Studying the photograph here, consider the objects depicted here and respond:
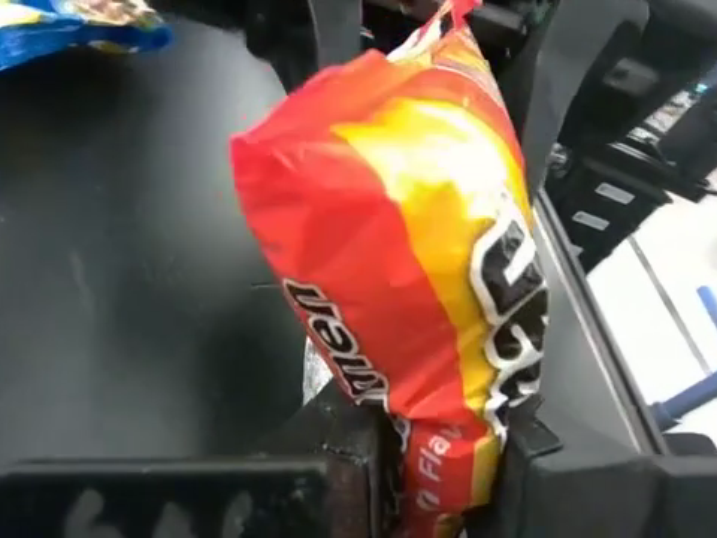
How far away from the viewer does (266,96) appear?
31.3 cm

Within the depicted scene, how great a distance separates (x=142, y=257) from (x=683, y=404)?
63.3 cm

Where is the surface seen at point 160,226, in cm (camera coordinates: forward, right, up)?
(20.4, -8.3, 1.8)

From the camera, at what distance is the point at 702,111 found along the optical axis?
0.47 m

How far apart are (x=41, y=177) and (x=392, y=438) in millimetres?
191

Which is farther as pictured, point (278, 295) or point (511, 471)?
point (278, 295)

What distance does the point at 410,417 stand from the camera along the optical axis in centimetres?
6.9

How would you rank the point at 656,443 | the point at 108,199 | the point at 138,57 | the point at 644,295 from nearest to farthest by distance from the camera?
the point at 108,199
the point at 656,443
the point at 138,57
the point at 644,295

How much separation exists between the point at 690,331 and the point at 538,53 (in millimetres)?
2103

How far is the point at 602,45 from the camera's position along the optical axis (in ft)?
0.45

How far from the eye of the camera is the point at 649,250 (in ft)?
6.96

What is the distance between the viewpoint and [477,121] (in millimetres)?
71

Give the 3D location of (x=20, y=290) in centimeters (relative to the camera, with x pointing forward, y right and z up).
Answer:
(16.1, -11.2, -0.7)

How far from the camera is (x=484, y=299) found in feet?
0.21

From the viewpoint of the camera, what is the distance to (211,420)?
0.16m

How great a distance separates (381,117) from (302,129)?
0.01 m

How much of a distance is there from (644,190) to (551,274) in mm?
282

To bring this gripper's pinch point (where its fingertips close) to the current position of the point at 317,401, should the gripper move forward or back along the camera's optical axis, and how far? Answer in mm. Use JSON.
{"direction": "back", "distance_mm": 35}

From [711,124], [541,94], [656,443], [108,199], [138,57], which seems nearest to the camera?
[541,94]

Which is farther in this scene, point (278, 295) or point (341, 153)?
point (278, 295)

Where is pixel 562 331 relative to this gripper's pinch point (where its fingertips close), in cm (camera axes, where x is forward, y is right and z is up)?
(15.6, 10.0, -1.4)

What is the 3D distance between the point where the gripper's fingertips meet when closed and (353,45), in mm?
78

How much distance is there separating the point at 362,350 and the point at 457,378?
1.4 centimetres

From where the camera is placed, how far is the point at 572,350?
0.26 meters

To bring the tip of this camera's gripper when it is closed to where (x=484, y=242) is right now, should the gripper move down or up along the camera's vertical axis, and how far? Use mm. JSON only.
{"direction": "up", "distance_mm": 23}

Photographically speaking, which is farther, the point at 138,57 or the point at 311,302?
the point at 138,57

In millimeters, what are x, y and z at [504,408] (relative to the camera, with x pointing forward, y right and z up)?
(69, 21, -20)
